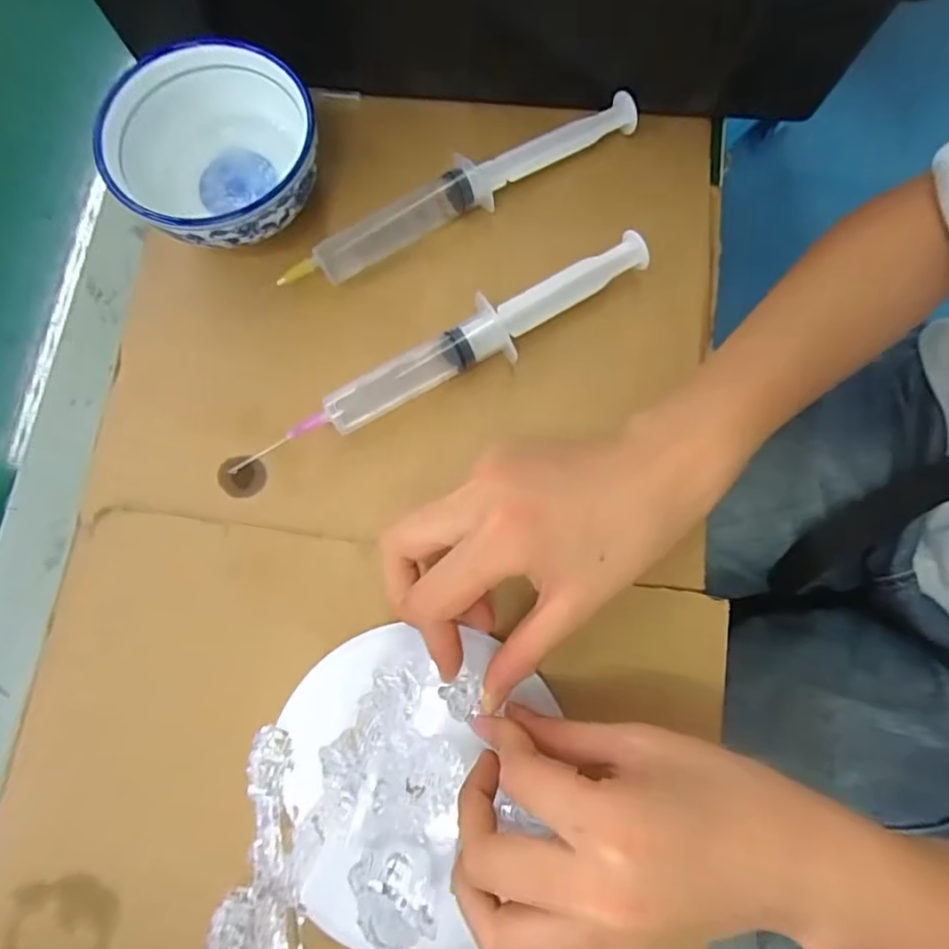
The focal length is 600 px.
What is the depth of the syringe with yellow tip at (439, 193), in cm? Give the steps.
Edges: (279, 278), (635, 104)
True size: about 21.0 cm
Size in the image = sqrt((635 - 279)^2 + (278 - 104)^2) = 396 px
Depth = focal length * true size / size in the image = 600 * 21.0 / 396 = 31.8 cm
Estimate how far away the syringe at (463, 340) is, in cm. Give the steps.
Edges: (227, 474), (644, 240)
True size: about 23.5 cm
Size in the image = sqrt((644 - 227)^2 + (474 - 240)^2) = 478 px
Depth = focal length * true size / size in the image = 600 * 23.5 / 478 = 29.5 cm
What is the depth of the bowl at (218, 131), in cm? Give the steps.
Edges: (93, 144), (317, 144)
True size: about 11.4 cm
Size in the image = 317 - 93 = 224 px
Depth = focal length * true size / size in the image = 600 * 11.4 / 224 = 30.5 cm
